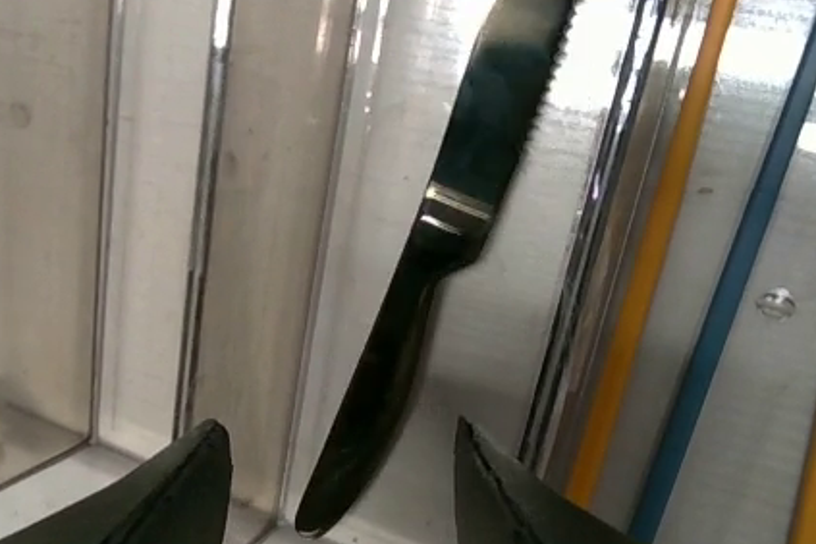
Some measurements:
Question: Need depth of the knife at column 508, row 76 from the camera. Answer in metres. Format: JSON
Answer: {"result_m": 0.185}

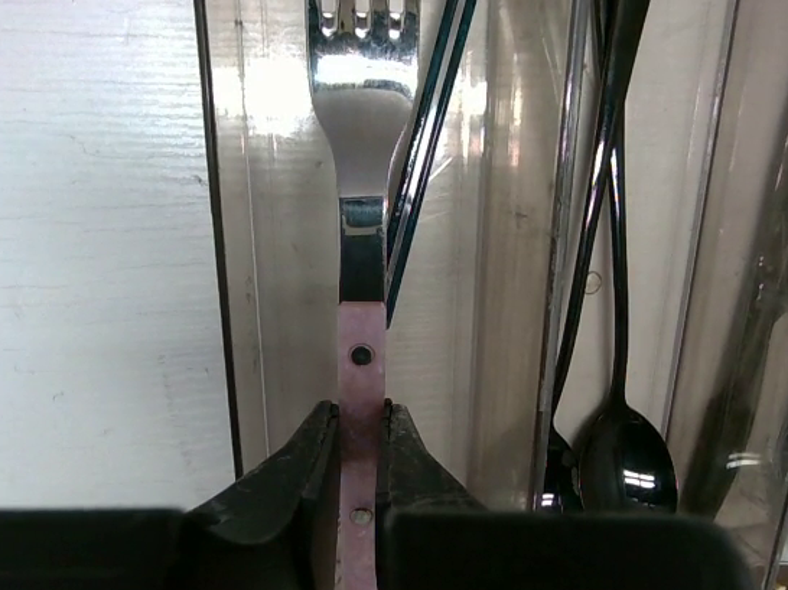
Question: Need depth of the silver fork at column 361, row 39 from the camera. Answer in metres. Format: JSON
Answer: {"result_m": 0.126}

